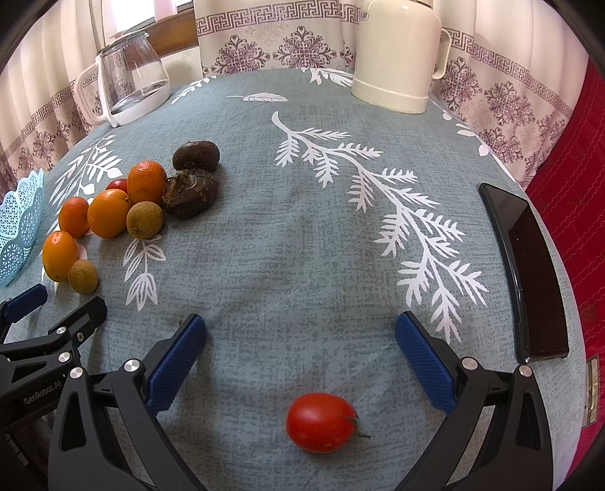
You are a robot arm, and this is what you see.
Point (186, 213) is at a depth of 5.8 inches.
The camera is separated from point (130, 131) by 10.5 inches.
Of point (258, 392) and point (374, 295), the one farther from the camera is point (374, 295).
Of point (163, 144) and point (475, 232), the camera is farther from point (163, 144).
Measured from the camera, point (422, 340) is 3.1 inches away.
